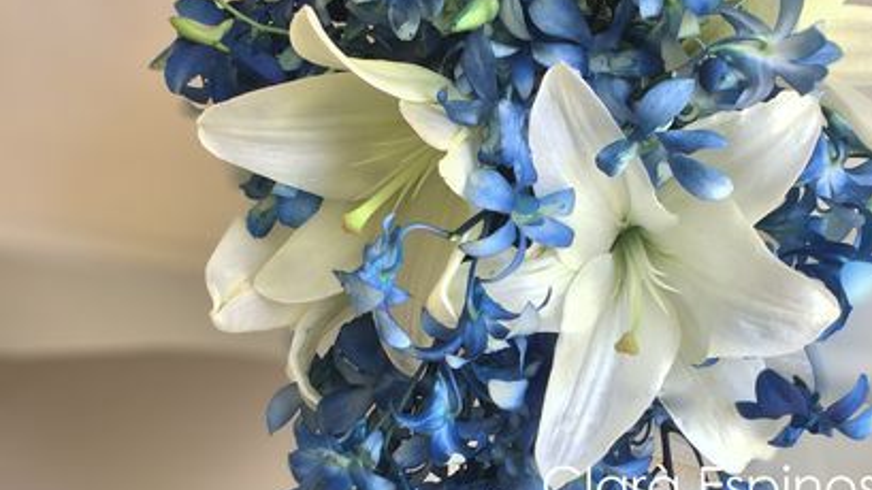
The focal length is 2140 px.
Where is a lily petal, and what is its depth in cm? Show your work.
Pixel: (598, 373)
Opposite edges: (559, 486), (612, 256)
Apparent size = √((612 - 559)² + (486 - 256)²) = 236 px
Actual size ≈ 9.7 cm
Depth = focal length × actual size / apparent size = 2140 × 9.7 / 236 = 88.0 cm
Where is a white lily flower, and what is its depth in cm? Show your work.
Pixel: (661, 282)
Opposite edges: (585, 469), (721, 116)
Apparent size = √((721 - 585)² + (469 - 116)²) = 378 px
Actual size ≈ 15.5 cm
Depth = focal length × actual size / apparent size = 2140 × 15.5 / 378 = 87.8 cm
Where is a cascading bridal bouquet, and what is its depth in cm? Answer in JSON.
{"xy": [546, 307], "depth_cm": 87.5}
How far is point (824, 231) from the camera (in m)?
0.894
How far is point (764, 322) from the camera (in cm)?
87.3
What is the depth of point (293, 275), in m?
0.890
